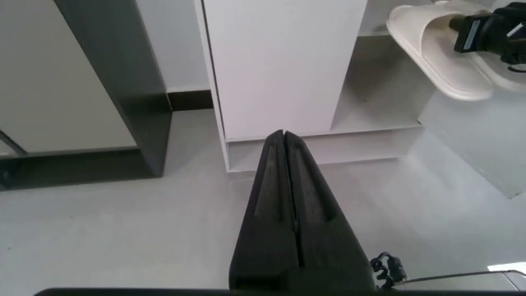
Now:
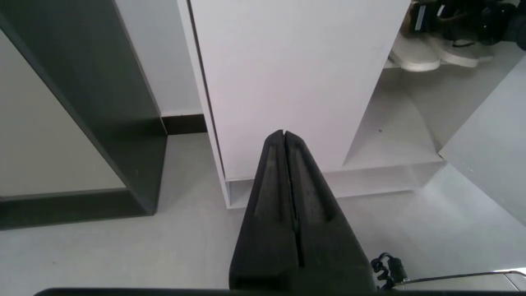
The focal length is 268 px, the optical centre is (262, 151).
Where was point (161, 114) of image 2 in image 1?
[167, 90]
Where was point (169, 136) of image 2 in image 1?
[174, 112]
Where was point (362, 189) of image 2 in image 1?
[351, 156]
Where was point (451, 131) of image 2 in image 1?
[427, 97]
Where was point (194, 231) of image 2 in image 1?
[197, 191]
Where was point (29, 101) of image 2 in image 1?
[62, 58]
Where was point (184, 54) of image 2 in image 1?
[189, 32]
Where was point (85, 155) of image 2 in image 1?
[104, 113]
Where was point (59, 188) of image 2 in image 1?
[79, 146]
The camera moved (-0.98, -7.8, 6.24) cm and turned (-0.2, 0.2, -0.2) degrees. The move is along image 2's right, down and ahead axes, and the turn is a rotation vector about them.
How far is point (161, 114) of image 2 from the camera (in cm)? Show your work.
Match in image 1: (167, 90)
Lens distortion: small
Without the rotation = (167, 90) rotated by (0.2, -0.2, 0.2) degrees = (166, 89)
Parallax in y = 89 - 114 = -25 px
Pixels from centre = 89 - 151 = -62 px
Depth = (focal length * move down - pixels from centre * move ahead) / parallax = (268 * (-7.8) - (-62) * 6.24) / (-25) = (-2090.4 - (-386.88)) / (-25) = -1703.52 / (-25) = 68.1 cm
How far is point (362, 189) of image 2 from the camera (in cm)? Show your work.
Match in image 1: (351, 156)
Lens distortion: small
Without the rotation = (351, 156) rotated by (0.2, -0.2, 0.2) degrees = (350, 155)
Parallax in y = 155 - 189 = -34 px
Pixels from centre = 155 - 151 = 4 px
Depth = (focal length * move down - pixels from centre * move ahead) / parallax = (268 * (-7.8) - 4 * 6.24) / (-34) = (-2090.4 - 24.96) / (-34) = -2115.36 / (-34) = 62.2 cm
